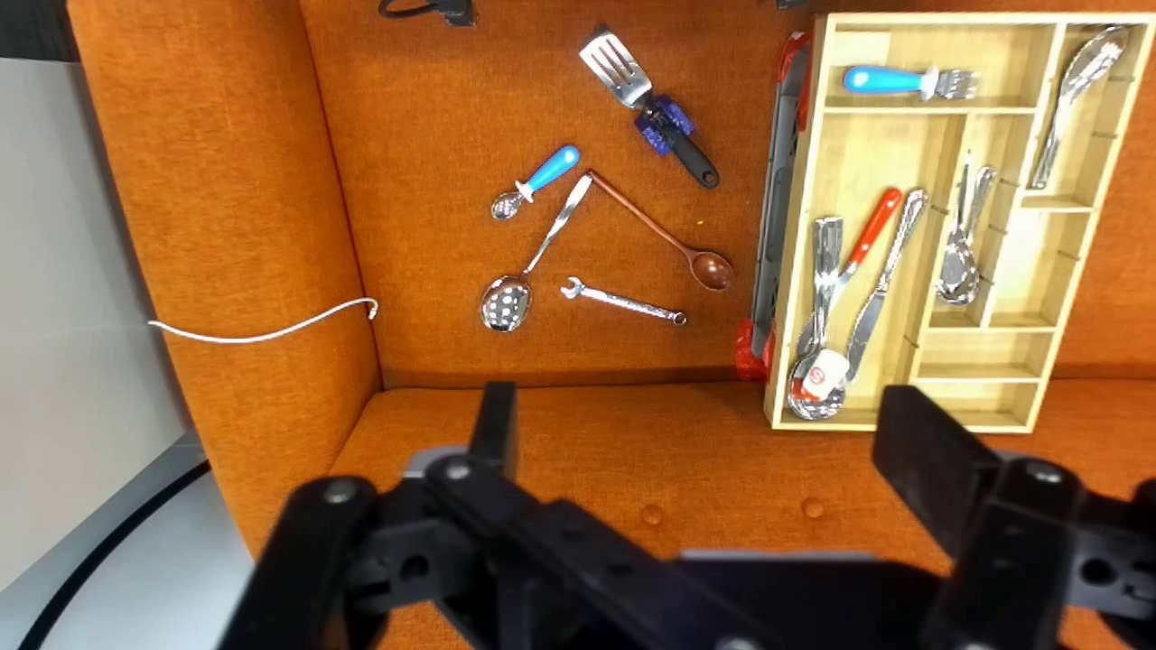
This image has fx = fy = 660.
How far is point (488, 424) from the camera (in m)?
0.13
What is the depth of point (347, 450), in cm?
80.8
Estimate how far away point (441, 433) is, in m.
0.81
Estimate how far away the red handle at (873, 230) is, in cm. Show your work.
True size ≈ 7.8 cm
Edge pixels: (855, 264), (896, 189)
Apparent size = √((896 − 855)² + (264 − 189)²) = 85 px
Distance = focal length × true size / apparent size = 660 × 7.8 / 85 = 60.6 cm
